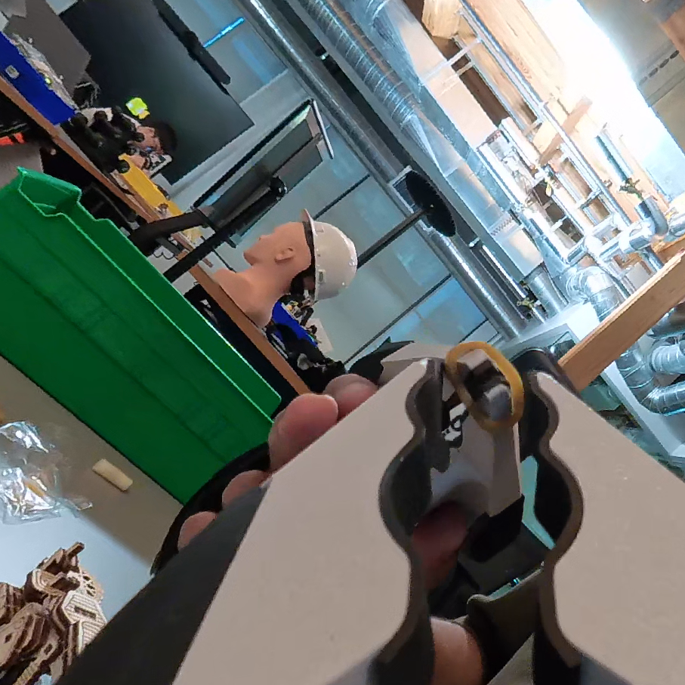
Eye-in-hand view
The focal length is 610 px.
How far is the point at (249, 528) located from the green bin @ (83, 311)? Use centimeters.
44.7 cm

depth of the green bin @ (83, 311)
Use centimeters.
50.5 cm

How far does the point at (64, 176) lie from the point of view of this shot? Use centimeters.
354.8 cm

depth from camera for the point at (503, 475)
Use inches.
6.4 in

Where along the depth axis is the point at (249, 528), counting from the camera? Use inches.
3.6 in

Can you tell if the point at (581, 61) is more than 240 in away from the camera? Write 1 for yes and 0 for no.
0

